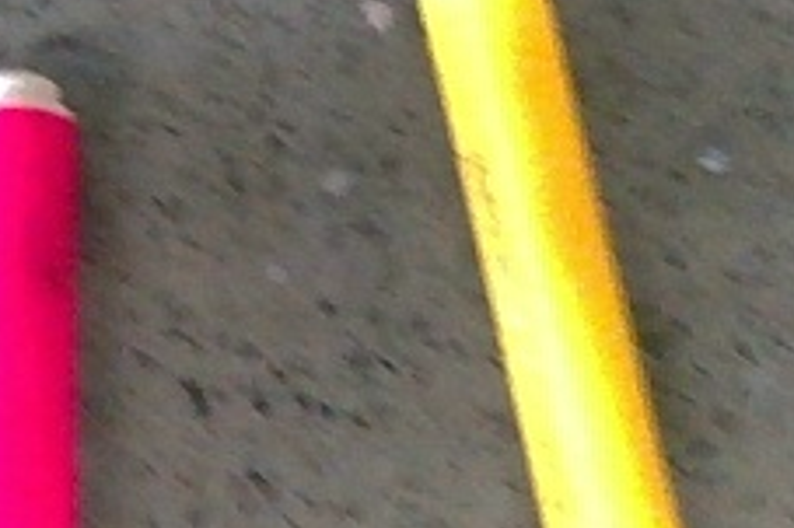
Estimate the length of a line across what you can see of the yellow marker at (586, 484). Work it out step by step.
Real span ≈ 1.5 cm
Opposite edges: (541, 496), (663, 466)
Apparent span = sqrt((663 - 541)^2 + (496 - 466)^2) = 126 px
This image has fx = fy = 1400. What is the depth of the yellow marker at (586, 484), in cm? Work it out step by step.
Depth = focal length * real span / apparent span = 1400 * 1.5 / 126 = 16.7 cm
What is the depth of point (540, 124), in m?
0.170
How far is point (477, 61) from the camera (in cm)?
17.2
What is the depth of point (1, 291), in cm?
17.4
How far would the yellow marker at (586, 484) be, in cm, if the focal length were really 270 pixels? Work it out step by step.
Depth = focal length * real span / apparent span = 270 * 1.5 / 126 = 3.2 cm
